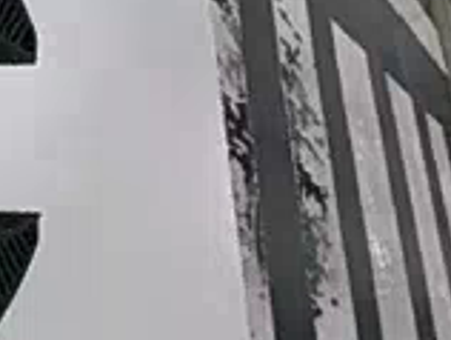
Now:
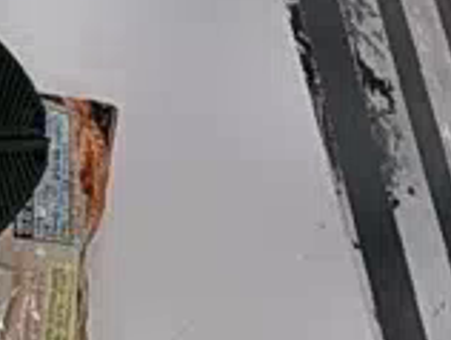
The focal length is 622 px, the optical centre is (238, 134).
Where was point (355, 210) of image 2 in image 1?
[276, 313]
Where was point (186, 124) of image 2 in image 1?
[108, 245]
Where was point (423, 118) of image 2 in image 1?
[354, 230]
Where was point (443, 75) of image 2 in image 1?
[378, 189]
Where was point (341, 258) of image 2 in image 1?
out of view
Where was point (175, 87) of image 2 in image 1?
[103, 205]
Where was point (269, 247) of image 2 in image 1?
out of view
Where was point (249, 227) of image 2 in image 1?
out of view
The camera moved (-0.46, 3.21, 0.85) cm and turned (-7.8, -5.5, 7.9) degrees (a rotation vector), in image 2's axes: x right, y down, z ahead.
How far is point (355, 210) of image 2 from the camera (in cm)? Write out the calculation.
Match in image 1: (276, 313)
Lens distortion: small
Without the rotation = (276, 313) rotated by (7.8, 5.5, -7.9) degrees = (353, 215)
Shift in y = 215 - 210 = 5 px, too small to triangulate
Depth by eye ≈ 213.7 cm
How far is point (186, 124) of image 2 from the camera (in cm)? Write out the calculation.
Match in image 1: (108, 245)
Lens distortion: small
Without the rotation = (108, 245) rotated by (7.8, 5.5, -7.9) degrees = (181, 171)
Shift in y = 171 - 124 = 47 px
Pixels from centre = 171 - 134 = 37 px
Depth = (focal length * move down - pixels from centre * move ahead) / shift = (622 * 3.21 - 37 * 0.85) / 47 = (1996.62 - 31.45) / 47 = 1965.17 / 47 = 41.8 cm
